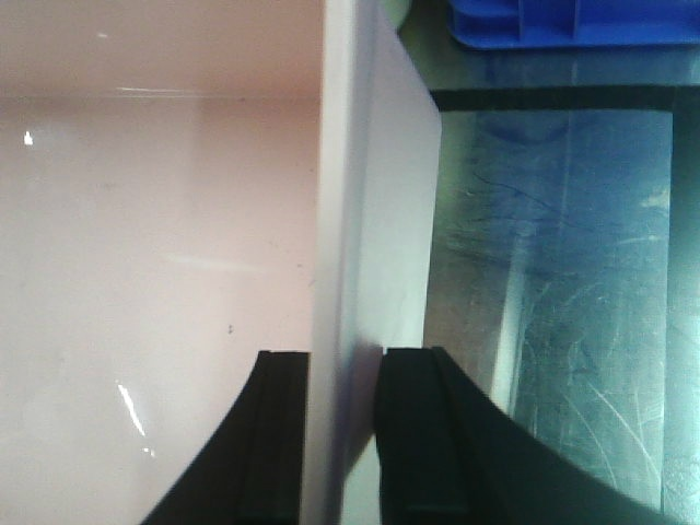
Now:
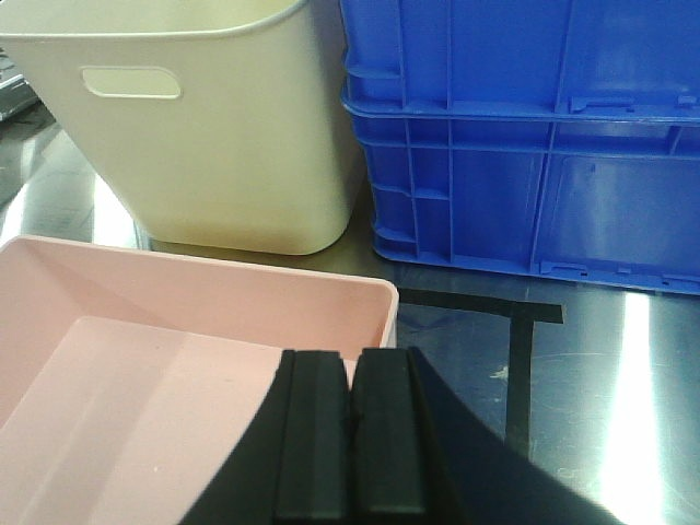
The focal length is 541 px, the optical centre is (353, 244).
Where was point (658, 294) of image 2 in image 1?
out of view
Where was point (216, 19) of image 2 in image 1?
out of view
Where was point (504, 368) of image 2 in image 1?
[664, 189]
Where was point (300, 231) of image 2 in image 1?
hidden
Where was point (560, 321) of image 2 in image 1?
out of view
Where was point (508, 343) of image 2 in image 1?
[668, 153]
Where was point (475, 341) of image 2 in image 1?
[615, 155]
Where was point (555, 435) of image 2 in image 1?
out of view
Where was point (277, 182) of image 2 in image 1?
out of view
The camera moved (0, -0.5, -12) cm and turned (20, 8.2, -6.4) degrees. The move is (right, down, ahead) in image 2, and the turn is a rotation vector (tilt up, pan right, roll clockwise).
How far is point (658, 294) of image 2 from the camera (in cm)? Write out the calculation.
Same point in image 1: out of view, so can't triangulate
Depth ≈ 42.6 cm
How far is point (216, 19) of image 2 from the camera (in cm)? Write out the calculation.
Same point in image 1: out of view, so can't triangulate
Depth ≈ 61.0 cm
